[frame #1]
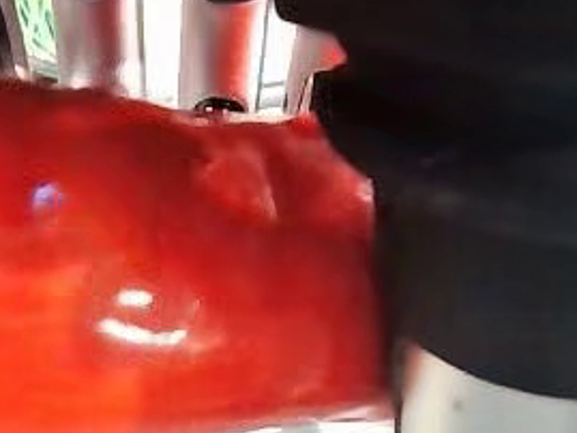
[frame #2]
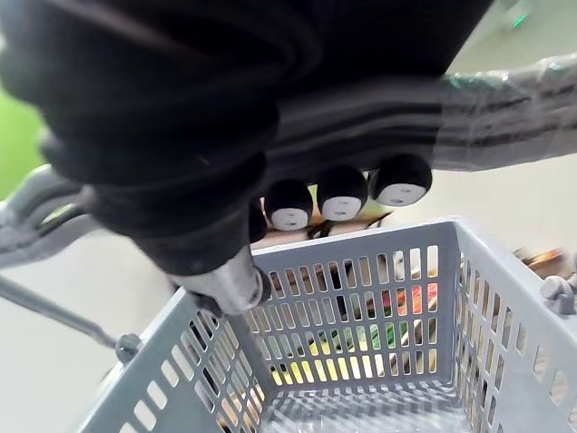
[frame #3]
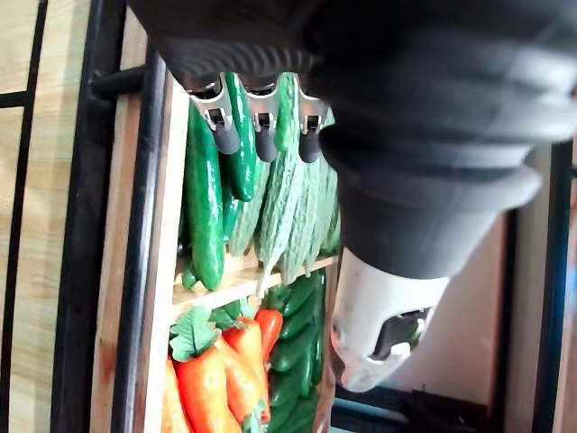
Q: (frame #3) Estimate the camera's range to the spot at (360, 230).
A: 7.1 centimetres.
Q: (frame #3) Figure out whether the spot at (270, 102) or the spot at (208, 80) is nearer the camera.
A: The spot at (208, 80).
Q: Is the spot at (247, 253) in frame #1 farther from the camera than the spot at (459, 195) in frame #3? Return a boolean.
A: True
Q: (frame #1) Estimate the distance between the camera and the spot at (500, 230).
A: 6.7 centimetres.
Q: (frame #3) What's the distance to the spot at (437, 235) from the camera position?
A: 6.4 centimetres.
